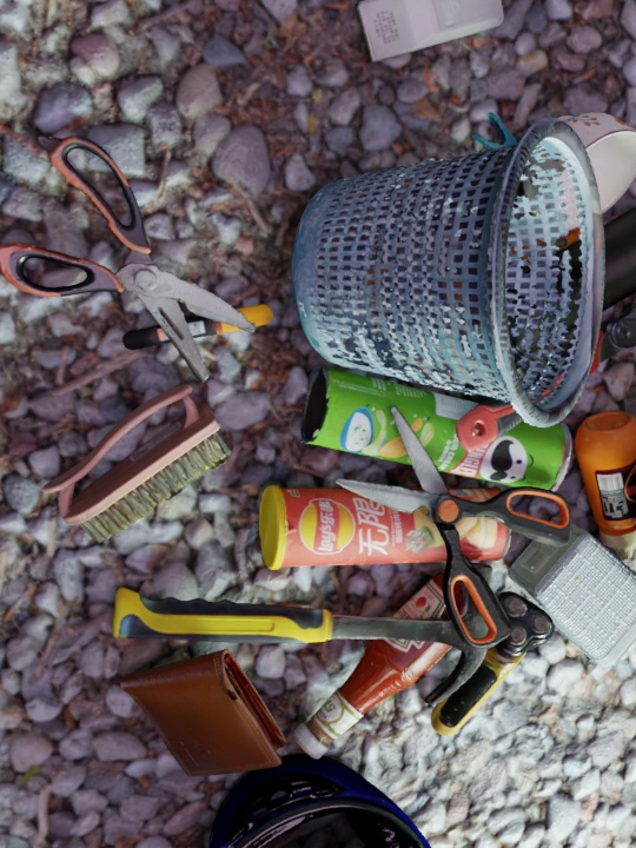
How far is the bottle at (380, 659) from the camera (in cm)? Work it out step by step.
Edge pixels: (444, 605), (300, 750)
Physical span across the view ≈ 18.8 cm
Apparent span = √((444 − 300)² + (750 − 605)²) = 204 px
Focal length ≈ 1080 px
Depth = focal length × physical span / apparent span = 1080 × 18.8 / 204 = 99.5 cm
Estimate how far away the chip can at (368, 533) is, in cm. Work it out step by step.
Edge pixels: (258, 527), (508, 528)
Physical span across the view ≈ 22.1 cm
Apparent span = √((508 − 258)² + (528 − 527)²) = 250 px
Depth = focal length × physical span / apparent span = 1080 × 22.1 / 250 = 95.5 cm
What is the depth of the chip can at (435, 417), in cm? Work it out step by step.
Edge pixels: (305, 403), (572, 463)
Physical span across the view ≈ 24.2 cm
Apparent span = √((572 − 305)² + (463 − 403)²) = 274 px
Depth = focal length × physical span / apparent span = 1080 × 24.2 / 274 = 95.4 cm
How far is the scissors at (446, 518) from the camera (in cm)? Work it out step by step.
Edge pixels: (392, 408), (570, 535)
Physical span across the view ≈ 18.7 cm
Apparent span = √((570 − 392)² + (535 − 408)²) = 219 px
Depth = focal length × physical span / apparent span = 1080 × 18.7 / 219 = 92.2 cm
